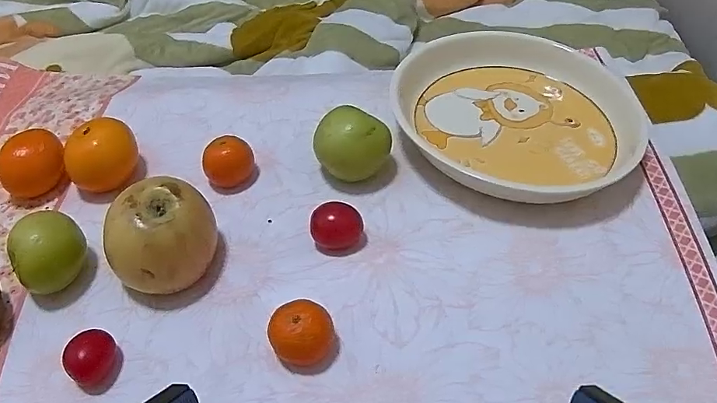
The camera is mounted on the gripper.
Input: At what distance from the camera does the bowl located at (x=520, y=117) appear, in inches?
Output: 18
Input: how wide is the small red round cherry tomato located at (x=334, y=222), more than 2.8 inches? True or false?
Output: False.
Input: Camera distance of the small red round cherry tomato located at (x=334, y=222), in inches?
Output: 14
